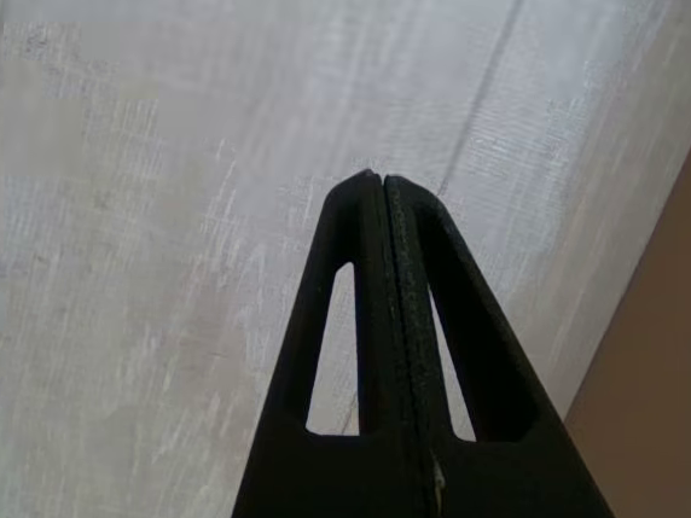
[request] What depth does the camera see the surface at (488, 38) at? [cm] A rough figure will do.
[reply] 31 centimeters
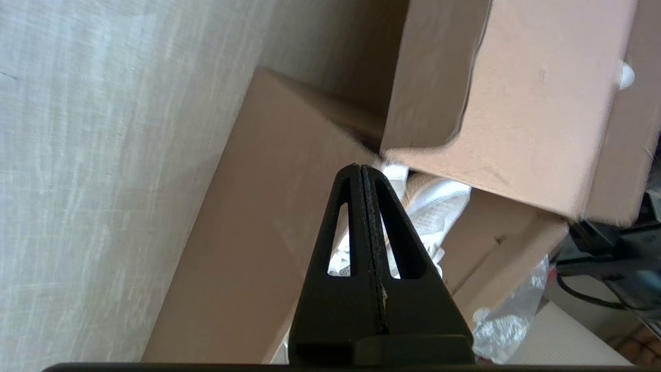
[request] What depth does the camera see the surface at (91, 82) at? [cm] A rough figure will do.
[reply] 19 centimeters
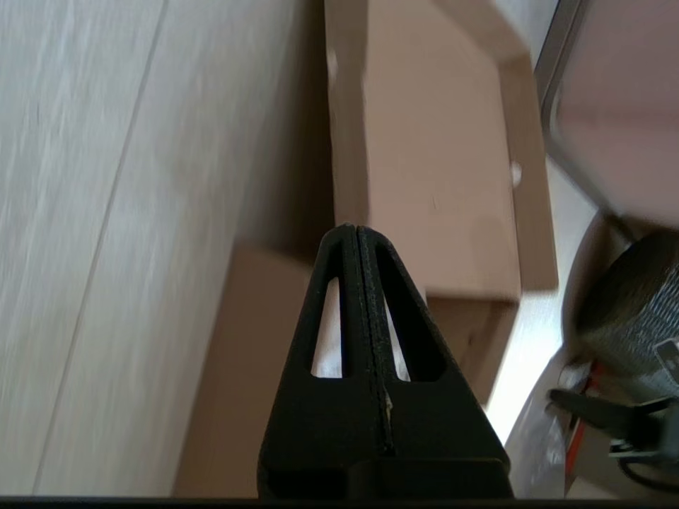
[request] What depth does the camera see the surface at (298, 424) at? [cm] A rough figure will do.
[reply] 7 centimeters
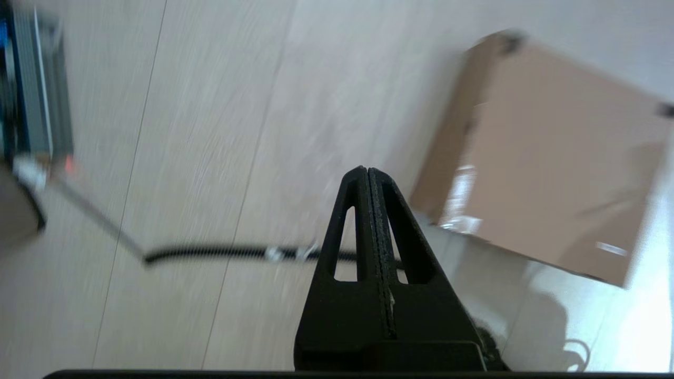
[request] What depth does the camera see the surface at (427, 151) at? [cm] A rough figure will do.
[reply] 64 centimeters
